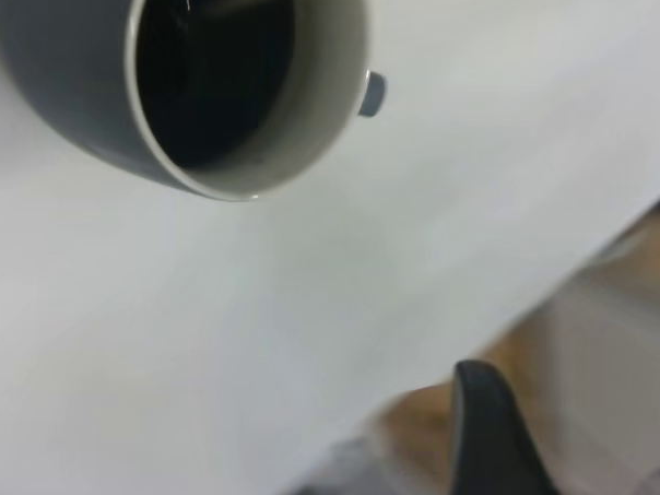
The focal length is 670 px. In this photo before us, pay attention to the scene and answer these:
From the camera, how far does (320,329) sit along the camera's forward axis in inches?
15.97

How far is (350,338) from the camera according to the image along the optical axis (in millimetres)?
428

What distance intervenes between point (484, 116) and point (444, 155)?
0.043 meters

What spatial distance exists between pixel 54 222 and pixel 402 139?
20.6 cm

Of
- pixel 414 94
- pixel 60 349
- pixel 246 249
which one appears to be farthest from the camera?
pixel 414 94

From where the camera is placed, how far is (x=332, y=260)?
0.392 meters

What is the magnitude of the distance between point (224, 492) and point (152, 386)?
0.339ft

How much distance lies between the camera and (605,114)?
557 millimetres

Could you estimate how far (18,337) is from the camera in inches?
10.87

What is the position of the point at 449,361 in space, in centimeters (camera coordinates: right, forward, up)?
(9.4, 52.3, -8.9)

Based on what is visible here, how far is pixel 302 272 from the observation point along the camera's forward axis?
0.377 metres

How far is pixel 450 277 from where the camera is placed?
0.484 metres

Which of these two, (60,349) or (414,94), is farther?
(414,94)

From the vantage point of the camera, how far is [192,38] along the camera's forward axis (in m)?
0.269

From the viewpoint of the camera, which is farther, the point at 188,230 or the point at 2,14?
the point at 188,230

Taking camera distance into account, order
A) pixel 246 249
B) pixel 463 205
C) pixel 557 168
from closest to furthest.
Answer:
pixel 246 249 → pixel 463 205 → pixel 557 168

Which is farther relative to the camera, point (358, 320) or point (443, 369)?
point (443, 369)

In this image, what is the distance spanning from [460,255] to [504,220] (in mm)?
52

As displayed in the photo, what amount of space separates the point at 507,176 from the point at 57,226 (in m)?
0.327

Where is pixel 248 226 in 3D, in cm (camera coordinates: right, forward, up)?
(-4.1, 33.9, 1.1)

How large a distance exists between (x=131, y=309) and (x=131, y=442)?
7.3 centimetres

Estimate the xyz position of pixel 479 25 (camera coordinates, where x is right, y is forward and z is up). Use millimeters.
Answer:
(90, 407, 134)

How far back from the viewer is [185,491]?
374mm
